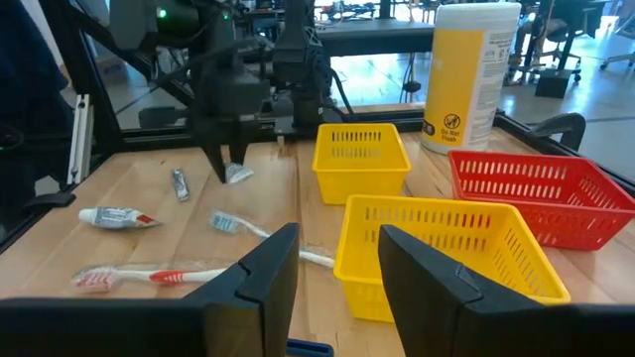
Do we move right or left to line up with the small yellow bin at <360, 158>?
Right
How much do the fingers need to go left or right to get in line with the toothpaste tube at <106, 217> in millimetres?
251 millimetres to the left
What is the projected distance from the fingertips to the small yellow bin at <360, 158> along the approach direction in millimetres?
382 millimetres
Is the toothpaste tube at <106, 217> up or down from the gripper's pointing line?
Down
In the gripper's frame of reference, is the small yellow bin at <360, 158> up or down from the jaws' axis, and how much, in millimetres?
87 millimetres down
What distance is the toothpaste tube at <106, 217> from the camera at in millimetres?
371 millimetres
